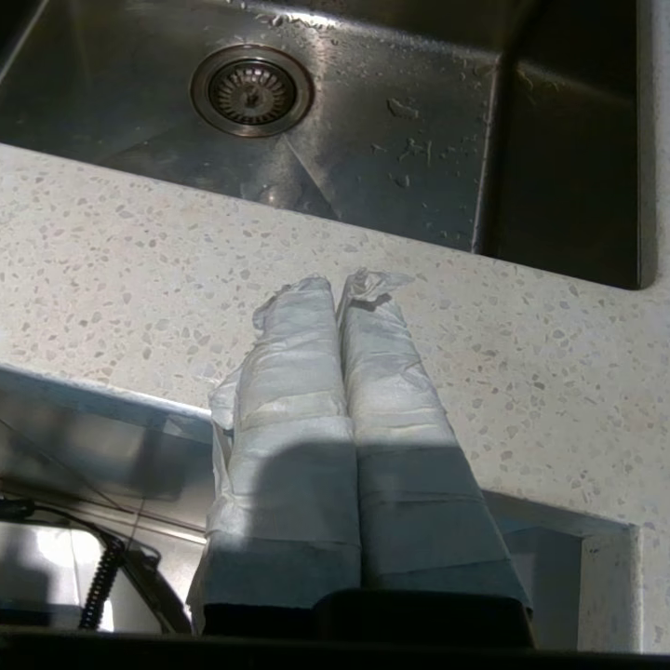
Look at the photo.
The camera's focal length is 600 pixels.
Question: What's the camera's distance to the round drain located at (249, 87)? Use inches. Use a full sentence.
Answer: The round drain located at (249, 87) appears at a camera distance of 22.0 inches.

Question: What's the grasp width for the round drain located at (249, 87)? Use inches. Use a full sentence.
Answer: The true width of the round drain located at (249, 87) is 4.4 inches.

